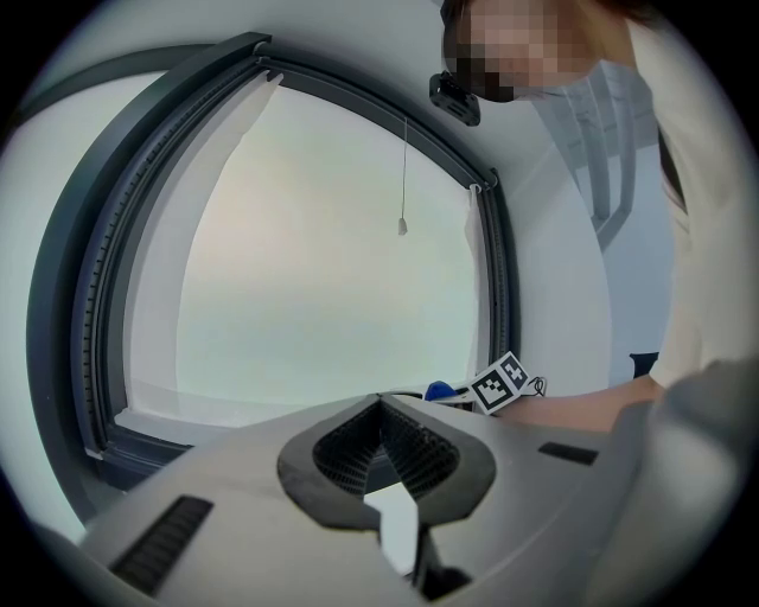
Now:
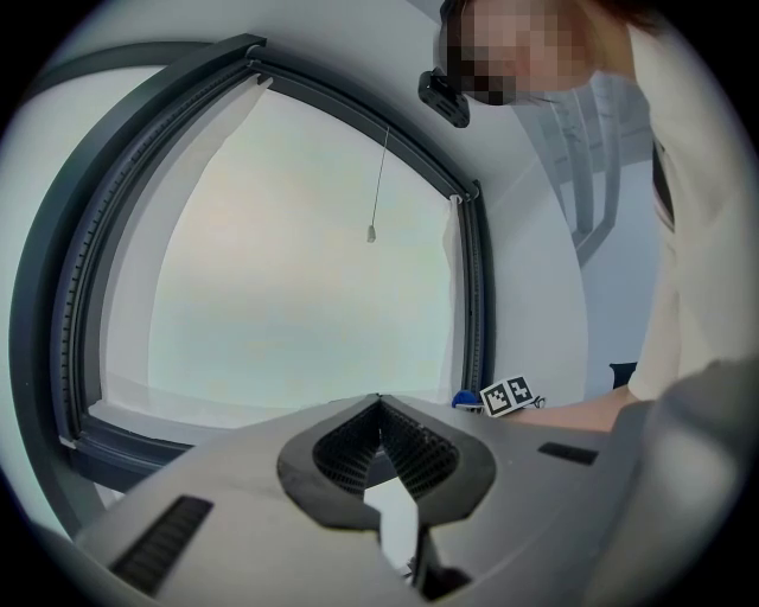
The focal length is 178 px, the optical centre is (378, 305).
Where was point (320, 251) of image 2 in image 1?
[348, 247]
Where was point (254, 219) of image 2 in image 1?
[279, 217]
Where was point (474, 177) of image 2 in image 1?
[492, 165]
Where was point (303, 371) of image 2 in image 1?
[336, 368]
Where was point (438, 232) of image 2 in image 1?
[459, 223]
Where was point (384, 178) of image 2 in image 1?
[407, 171]
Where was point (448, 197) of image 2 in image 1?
[468, 186]
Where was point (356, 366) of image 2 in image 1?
[388, 361]
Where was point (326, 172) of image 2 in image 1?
[347, 166]
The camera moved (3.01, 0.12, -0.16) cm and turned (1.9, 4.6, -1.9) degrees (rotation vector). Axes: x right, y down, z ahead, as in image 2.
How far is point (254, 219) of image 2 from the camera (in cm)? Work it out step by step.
Same point in image 1: (279, 217)
Lens distortion: too large to triangulate
Depth: about 24.5 cm
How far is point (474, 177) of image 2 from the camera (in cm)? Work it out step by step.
Same point in image 1: (492, 165)
Lens distortion: too large to triangulate
Depth: about 58.5 cm
